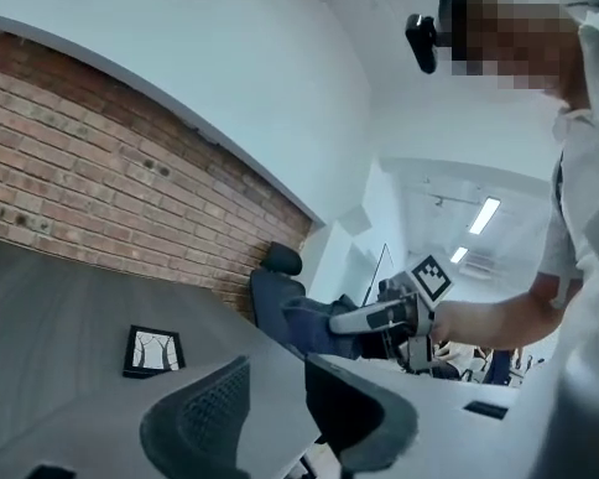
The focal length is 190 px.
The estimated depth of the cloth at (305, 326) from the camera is 22.5 centimeters.
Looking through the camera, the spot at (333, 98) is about 122.7 centimeters away.
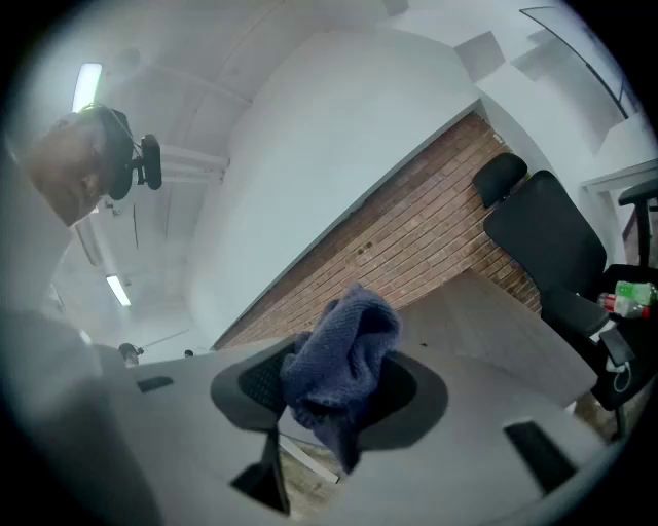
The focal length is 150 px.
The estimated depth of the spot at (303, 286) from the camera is 124.1 centimeters.
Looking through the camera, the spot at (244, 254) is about 136.3 centimeters away.
